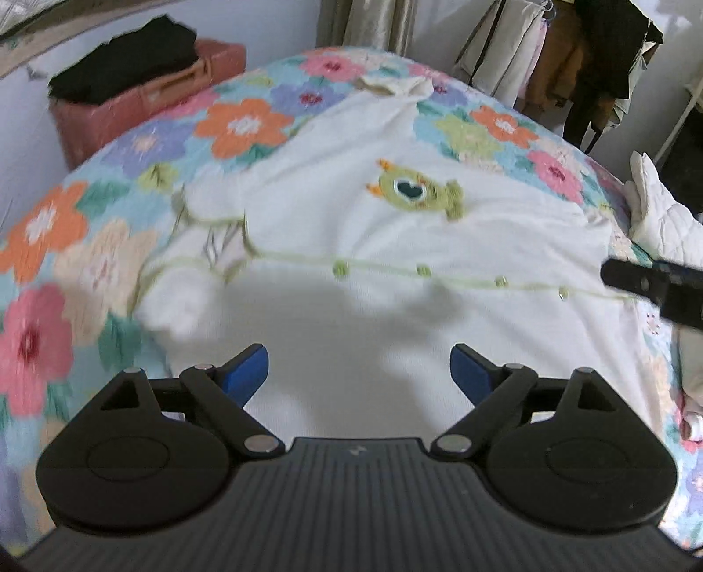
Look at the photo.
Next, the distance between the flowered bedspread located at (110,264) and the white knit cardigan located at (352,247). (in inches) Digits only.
11.6
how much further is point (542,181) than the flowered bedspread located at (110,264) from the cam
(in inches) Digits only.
10.0
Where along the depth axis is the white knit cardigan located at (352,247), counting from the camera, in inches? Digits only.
14.5
